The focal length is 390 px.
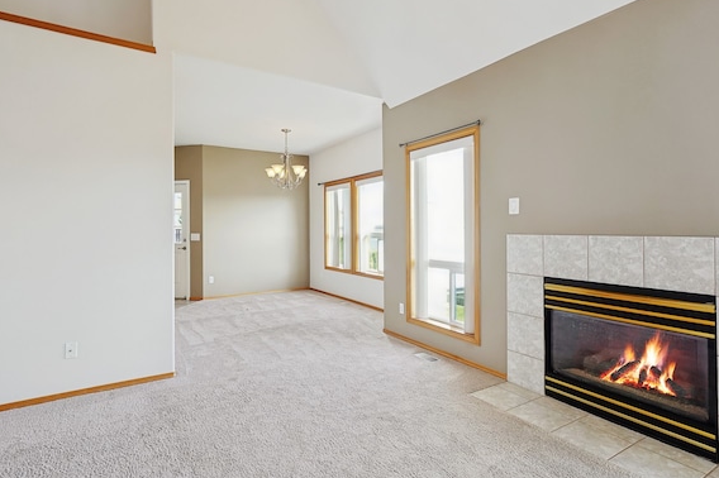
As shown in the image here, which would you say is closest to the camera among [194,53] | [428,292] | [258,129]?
[194,53]

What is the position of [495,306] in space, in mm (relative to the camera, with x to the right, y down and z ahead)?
(1146, 570, 3266)

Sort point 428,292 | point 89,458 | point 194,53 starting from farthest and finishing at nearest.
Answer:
point 428,292 > point 194,53 > point 89,458

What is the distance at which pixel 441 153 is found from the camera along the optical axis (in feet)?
12.5

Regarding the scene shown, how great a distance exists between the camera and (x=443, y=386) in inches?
119

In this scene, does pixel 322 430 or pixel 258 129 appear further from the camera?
pixel 258 129

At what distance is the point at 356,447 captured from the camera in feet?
7.19

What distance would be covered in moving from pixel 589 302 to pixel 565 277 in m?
0.22

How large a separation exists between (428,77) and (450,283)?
204 cm

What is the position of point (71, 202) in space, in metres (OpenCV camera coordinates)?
(-2.17, -0.27, 2.88)

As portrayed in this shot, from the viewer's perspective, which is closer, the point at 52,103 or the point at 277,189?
the point at 52,103

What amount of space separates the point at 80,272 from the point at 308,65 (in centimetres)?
273

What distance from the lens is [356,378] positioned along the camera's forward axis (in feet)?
10.5

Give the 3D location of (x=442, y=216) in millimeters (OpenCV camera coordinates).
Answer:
(848, -228, 3954)

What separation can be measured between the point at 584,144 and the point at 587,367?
1531 mm

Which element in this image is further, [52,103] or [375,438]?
[52,103]

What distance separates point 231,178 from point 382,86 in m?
3.92

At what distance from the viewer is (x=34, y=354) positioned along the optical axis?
2772 mm

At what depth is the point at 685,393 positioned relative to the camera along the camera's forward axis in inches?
87.7

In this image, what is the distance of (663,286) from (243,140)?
19.6 feet

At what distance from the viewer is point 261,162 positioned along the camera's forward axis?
734cm

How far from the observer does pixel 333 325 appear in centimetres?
492

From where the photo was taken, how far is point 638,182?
7.75ft
